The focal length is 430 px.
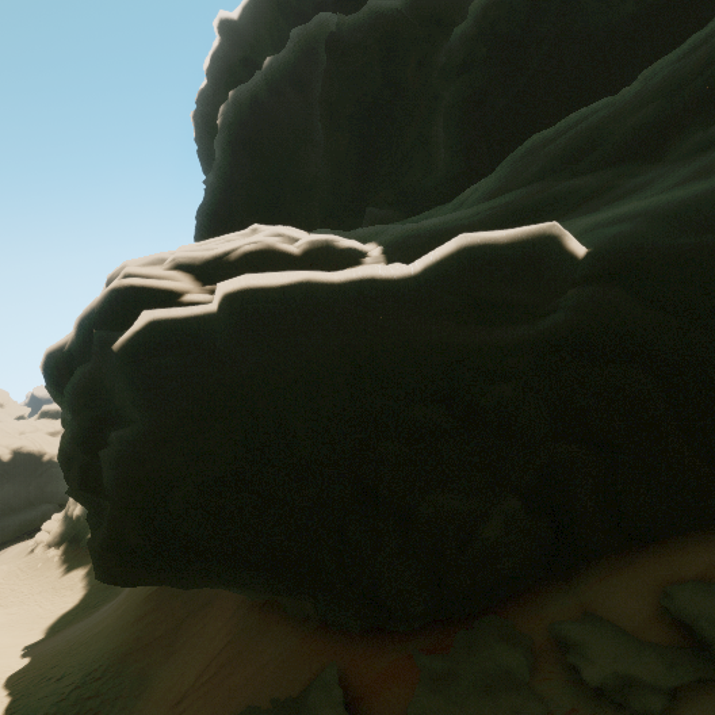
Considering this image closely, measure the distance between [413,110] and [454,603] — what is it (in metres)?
23.2

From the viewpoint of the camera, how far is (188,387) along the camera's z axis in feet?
24.3

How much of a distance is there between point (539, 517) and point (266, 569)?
558 cm

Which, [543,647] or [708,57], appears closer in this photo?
[543,647]

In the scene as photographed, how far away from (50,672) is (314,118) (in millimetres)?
27727

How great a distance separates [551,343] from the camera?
282 inches

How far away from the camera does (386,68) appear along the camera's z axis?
2275 centimetres

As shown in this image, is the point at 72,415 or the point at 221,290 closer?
the point at 221,290

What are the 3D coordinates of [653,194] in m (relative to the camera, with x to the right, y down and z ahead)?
(5.00, -2.73, 7.34)

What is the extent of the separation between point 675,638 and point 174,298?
11112 mm

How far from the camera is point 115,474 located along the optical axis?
24.7ft

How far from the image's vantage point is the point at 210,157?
52971mm

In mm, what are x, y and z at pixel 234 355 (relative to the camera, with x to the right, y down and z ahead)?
(-2117, -15, 7586)

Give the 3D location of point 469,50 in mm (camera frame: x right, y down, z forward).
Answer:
(5409, -14695, 21574)

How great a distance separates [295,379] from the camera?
7175mm

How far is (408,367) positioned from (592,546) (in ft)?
19.1

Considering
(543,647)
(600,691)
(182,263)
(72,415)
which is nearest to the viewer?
(600,691)

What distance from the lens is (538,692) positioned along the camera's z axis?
283 inches

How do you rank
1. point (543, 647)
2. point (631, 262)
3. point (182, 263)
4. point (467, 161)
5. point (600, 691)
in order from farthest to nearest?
point (467, 161) → point (182, 263) → point (543, 647) → point (600, 691) → point (631, 262)

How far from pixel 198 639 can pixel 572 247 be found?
45.0 feet

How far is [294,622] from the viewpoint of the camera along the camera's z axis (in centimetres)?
984

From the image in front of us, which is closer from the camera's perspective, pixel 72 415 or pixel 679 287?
pixel 679 287

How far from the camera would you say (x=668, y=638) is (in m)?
7.07
